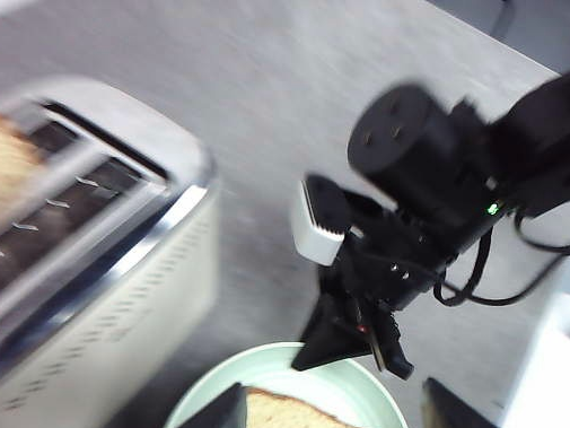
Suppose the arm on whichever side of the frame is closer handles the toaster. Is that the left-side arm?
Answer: Yes
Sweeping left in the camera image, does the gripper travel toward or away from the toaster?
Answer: Toward
